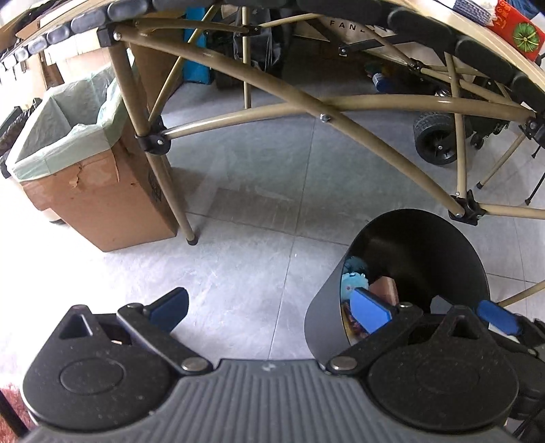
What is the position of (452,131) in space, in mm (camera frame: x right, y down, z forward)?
(528, -280, 561)

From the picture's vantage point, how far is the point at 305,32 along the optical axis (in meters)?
0.54

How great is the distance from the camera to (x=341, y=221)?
23.13 inches

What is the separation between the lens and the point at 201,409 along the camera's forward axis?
4.2cm

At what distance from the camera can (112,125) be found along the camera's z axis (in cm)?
26.4

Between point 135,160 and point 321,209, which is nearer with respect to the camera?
point 135,160

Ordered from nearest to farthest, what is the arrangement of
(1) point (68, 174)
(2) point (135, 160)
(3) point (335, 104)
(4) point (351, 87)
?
(3) point (335, 104) < (1) point (68, 174) < (2) point (135, 160) < (4) point (351, 87)

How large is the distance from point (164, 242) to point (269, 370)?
1.803ft

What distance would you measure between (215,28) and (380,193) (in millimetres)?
550

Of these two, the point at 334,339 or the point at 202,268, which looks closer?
the point at 334,339

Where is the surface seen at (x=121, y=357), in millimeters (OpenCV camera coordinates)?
(-41, 36, 54)

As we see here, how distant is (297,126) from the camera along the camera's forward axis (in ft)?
2.41

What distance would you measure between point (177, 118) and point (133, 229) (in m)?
0.46

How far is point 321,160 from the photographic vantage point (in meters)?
0.67

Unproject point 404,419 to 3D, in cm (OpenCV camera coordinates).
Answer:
(2.8, 4.0, 3.6)

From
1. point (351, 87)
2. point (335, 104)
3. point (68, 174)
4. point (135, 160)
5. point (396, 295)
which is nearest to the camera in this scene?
point (335, 104)

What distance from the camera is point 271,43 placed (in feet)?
1.79

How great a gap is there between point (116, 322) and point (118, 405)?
0.159ft

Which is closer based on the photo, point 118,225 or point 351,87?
point 118,225

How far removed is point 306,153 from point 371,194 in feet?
0.69

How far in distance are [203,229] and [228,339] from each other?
9.96 inches

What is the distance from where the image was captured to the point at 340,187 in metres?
0.63

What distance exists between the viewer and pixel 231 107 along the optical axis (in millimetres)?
772
